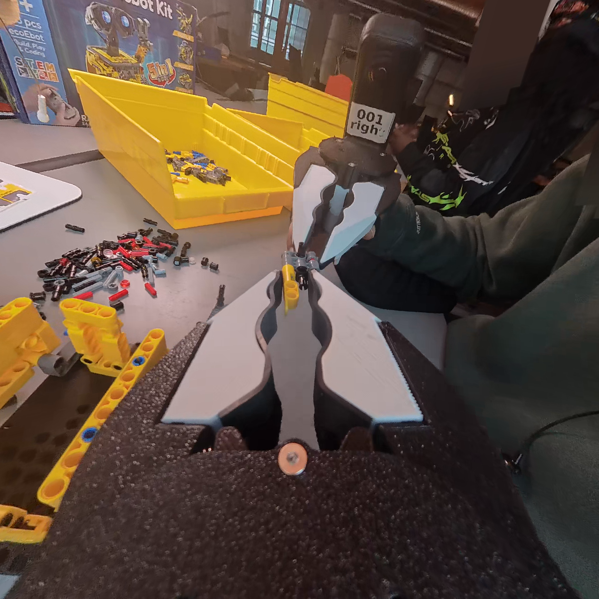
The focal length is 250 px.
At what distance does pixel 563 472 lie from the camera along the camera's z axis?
0.485 ft

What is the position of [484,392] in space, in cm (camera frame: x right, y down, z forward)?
(16.2, 8.2, 22.0)

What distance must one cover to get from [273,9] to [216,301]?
5484 millimetres

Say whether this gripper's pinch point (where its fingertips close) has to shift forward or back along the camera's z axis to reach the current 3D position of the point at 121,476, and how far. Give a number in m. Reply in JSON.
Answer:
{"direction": "back", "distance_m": 0.100}

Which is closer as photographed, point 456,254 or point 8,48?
point 456,254

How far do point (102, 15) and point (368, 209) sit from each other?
1.951 ft

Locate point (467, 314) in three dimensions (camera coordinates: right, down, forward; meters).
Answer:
(0.231, 0.020, 0.344)

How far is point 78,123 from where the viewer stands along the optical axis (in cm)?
47.2

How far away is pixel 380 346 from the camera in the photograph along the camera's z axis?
0.281ft

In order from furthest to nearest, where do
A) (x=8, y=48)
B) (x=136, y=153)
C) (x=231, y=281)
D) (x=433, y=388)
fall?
(x=8, y=48) > (x=136, y=153) > (x=231, y=281) > (x=433, y=388)

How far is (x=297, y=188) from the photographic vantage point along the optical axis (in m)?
0.196

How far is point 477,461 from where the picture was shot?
5.6 cm

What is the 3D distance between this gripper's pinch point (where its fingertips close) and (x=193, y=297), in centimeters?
14.5

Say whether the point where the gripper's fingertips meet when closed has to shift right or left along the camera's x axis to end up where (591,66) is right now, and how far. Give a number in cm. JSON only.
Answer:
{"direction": "right", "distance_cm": 68.8}

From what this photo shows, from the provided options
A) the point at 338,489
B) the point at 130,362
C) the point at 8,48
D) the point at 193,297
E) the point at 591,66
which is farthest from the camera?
the point at 591,66

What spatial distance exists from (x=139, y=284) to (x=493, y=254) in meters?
0.404

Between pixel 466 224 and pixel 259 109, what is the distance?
86.4 centimetres

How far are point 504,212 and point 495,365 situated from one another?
0.210 meters

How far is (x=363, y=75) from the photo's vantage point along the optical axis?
19.6 centimetres

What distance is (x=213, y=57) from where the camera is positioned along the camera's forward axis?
74.4cm

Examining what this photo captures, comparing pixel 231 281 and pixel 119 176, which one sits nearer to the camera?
pixel 231 281

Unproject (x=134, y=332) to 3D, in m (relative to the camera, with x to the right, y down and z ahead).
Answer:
(-0.136, 0.027, 0.207)

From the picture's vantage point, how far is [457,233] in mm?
315

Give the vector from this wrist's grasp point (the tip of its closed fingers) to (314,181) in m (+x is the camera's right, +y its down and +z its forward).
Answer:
(0.012, -0.082, 0.051)

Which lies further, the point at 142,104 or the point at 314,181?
the point at 142,104

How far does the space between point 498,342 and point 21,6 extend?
74.6cm

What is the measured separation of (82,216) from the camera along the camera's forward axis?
0.296 meters
